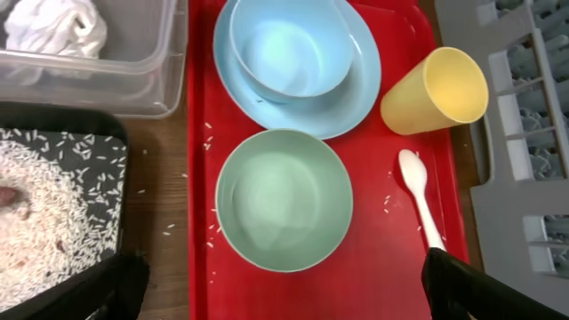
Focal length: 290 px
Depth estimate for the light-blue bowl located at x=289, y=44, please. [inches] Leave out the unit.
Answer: 12.5
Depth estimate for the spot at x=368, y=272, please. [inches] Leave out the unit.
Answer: 11.8
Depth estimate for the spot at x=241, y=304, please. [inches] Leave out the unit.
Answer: 10.2
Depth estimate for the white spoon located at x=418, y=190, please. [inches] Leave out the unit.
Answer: 12.9
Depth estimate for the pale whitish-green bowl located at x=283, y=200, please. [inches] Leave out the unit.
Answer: 11.2
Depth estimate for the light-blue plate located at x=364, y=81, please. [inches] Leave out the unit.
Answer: 12.9
